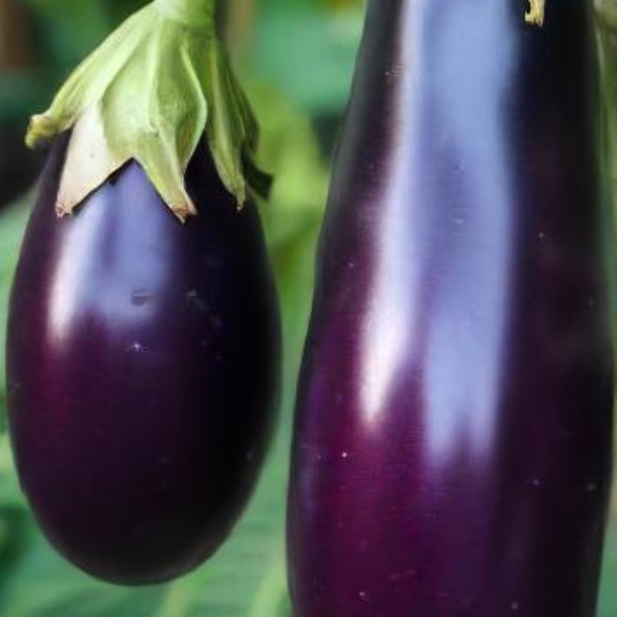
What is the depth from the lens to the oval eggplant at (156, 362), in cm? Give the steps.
Opposite edges: (198, 150), (162, 584)
Physical size across the line of sight ≈ 10.1 cm
Size in the image = √((198 - 162)² + (584 - 150)²) = 435 px
Focal length ≈ 1880 px
Distance = focal length × physical size / size in the image = 1880 × 10.1 / 435 = 43.7 cm
